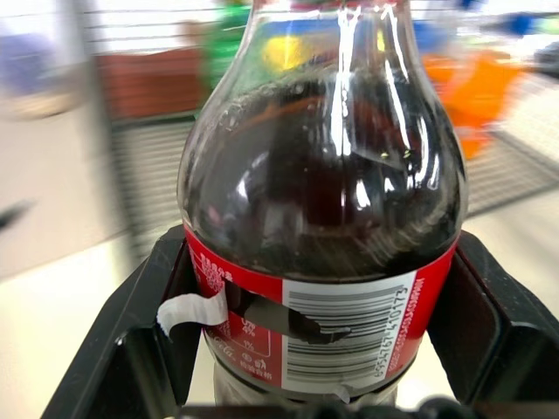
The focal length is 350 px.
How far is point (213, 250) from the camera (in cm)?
6.1
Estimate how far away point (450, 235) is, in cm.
6.2
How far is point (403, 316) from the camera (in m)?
0.063
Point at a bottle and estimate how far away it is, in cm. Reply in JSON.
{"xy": [325, 301], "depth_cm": 5.8}
